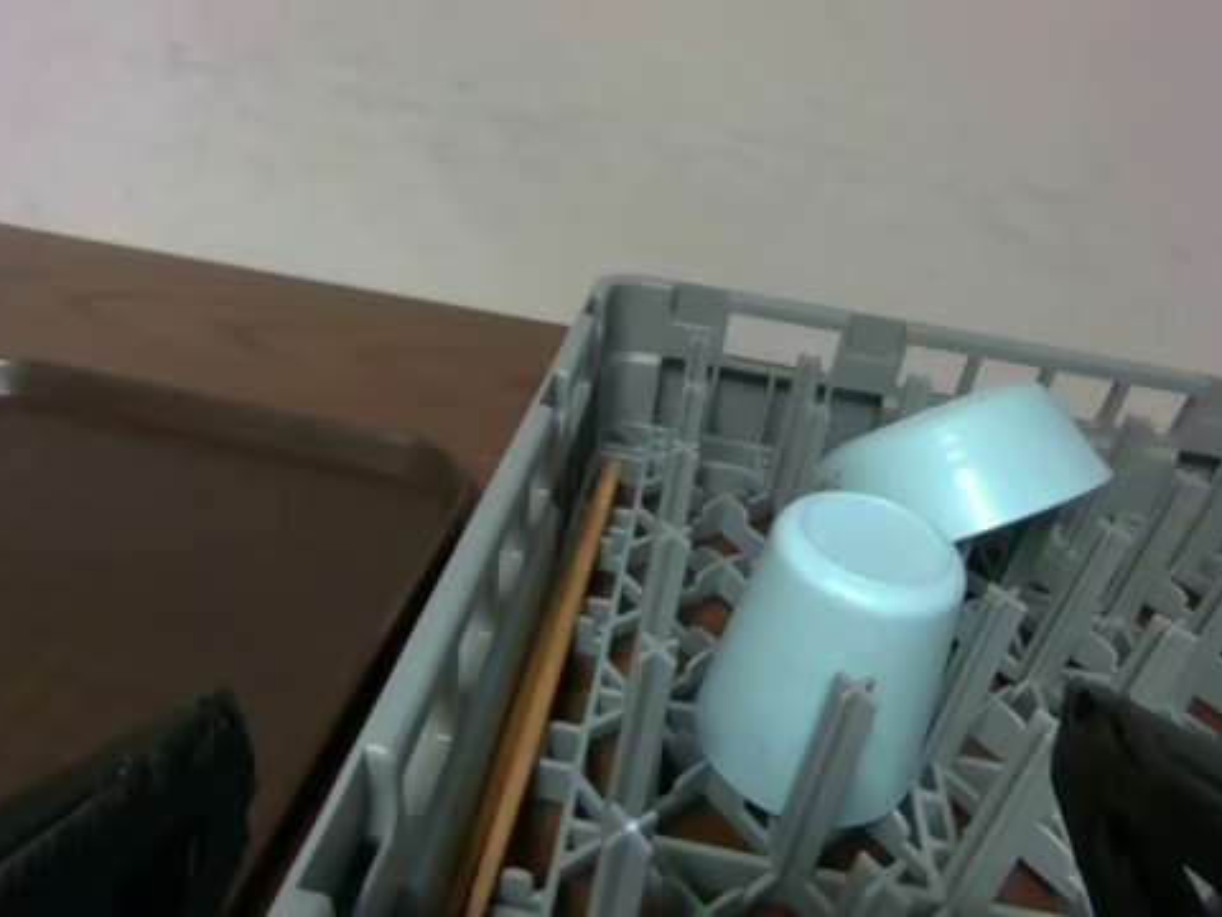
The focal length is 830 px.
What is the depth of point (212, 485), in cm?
39.4
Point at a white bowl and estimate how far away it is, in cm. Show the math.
Pixel: (983, 459)
Edge pixels: (941, 406), (990, 527)
Size in the image = √((990 − 941)² + (527 − 406)²) = 131 px
Actual size ≈ 4.9 cm
Depth = focal length × actual size / size in the image = 830 × 4.9 / 131 = 31.0 cm
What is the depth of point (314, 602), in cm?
33.7
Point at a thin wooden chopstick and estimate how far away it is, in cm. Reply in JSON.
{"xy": [530, 709], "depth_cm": 28.0}
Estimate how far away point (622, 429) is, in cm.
45.9
